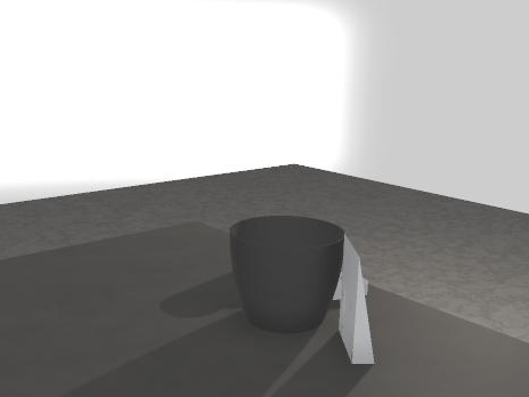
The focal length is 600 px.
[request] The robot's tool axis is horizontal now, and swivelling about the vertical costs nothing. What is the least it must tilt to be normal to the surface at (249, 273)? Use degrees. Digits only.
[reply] 7
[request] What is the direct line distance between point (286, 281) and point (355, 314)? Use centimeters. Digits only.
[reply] 10
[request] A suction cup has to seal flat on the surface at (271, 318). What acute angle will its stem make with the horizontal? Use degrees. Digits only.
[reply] 18
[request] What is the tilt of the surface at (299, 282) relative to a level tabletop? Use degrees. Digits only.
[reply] 83
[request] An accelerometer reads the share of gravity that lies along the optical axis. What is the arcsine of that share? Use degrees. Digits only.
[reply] 13
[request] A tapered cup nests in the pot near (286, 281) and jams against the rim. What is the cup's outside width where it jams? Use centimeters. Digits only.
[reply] 16
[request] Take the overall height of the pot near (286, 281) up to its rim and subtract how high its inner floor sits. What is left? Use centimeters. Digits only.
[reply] 13
